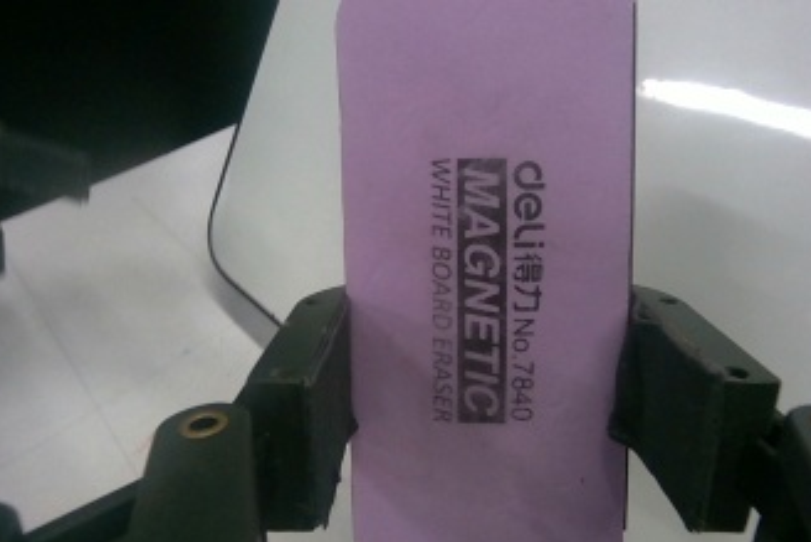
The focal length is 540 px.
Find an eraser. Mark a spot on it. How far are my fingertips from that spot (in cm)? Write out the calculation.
Where the fingertips would meet: pixel (479, 327), depth ≈ 11.2 cm
Eraser: pixel (485, 82), depth ≈ 8.7 cm
Ahead = object depth - fingertip depth = 8.7 - 11.2 = -2.5 cm
Right of the fingertips ≈ -0.1 cm
Down from the fingertips ≈ -4.1 cm
Total distance = sqrt(ahead^2 + right^2 + down^2) = sqrt((-2.5)^2 + (-0.1)^2 + (-4.1)^2) = 4.8 cm
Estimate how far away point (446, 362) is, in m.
0.094
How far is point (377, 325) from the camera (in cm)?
9.5
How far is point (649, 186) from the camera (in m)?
0.160
